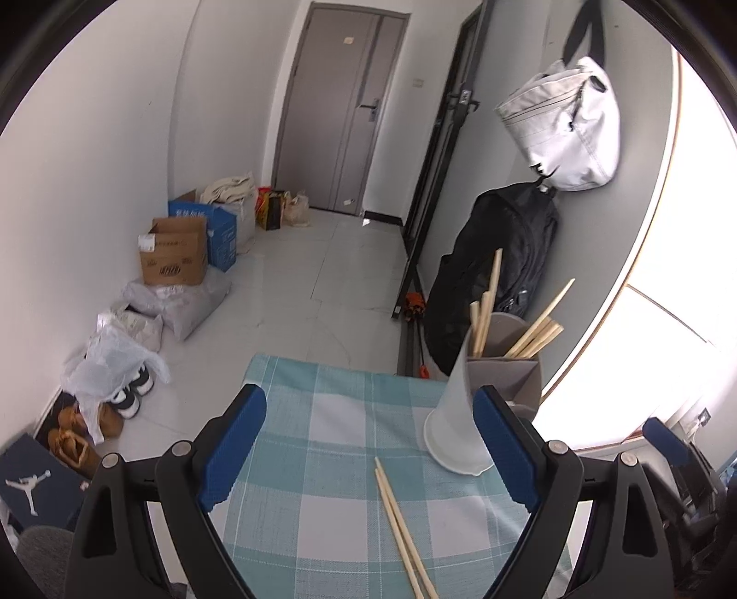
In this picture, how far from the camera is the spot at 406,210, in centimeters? 238.8 centimeters.
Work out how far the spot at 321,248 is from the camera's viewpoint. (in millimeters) 1728 millimeters.
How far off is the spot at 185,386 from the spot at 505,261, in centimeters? 92.6 centimeters.
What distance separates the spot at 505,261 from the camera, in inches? 18.7 inches.
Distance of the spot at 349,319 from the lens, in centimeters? 121.6 centimeters.
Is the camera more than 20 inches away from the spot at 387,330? Yes.
